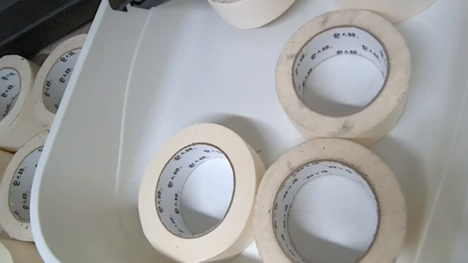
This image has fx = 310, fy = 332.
For a two-finger grasp, how wide is the tape @ (399, 76)? Answer: Maybe 4.4 in.
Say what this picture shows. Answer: It shows several cream-coloured rolls of tape, some in a white plastic bin and others beside it.
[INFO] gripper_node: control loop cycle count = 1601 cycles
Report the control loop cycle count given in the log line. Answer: 1601 cycles
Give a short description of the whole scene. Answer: A smooth white bin with rounded edges holds several rolls of pale tape, some of them cut off by the edge of the picture. More rolls of the same kind are gathered to the left, outside the bin. Part of something dark is visible near the top left.
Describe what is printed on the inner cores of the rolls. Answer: The white cores carry small, dark, repeated printed markings.
